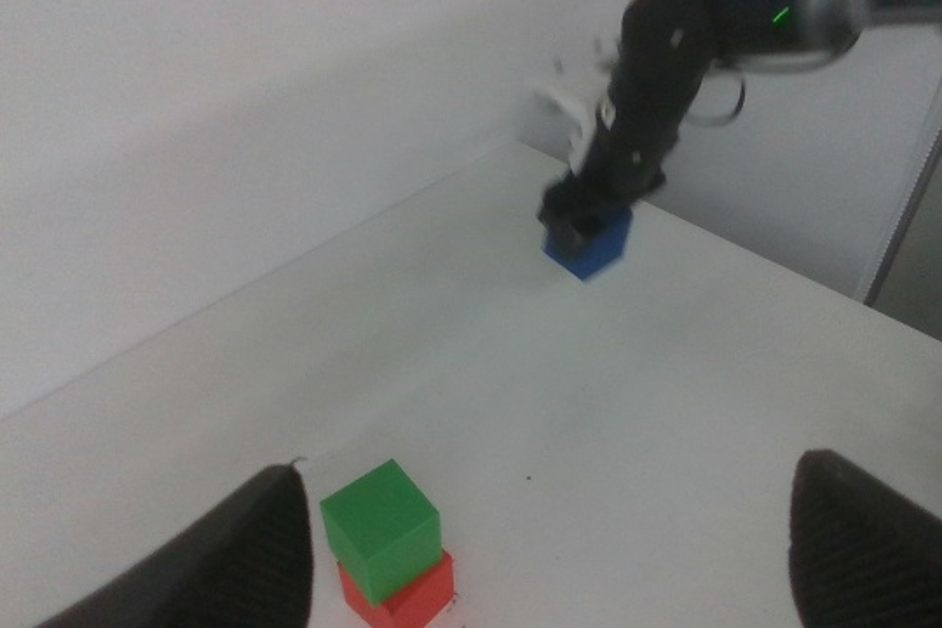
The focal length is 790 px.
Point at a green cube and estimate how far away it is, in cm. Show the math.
Location: (377, 513)
Edge pixels: (352, 484), (416, 577)
Apparent size = sqrt((416 - 352)**2 + (577 - 484)**2) = 113 px
Real size ~ 6.9 cm
Depth = focal length * real size / apparent size = 790 * 6.9 / 113 = 48.2 cm
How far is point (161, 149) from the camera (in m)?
0.616
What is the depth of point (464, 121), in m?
0.869
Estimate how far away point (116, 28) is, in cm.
54.4
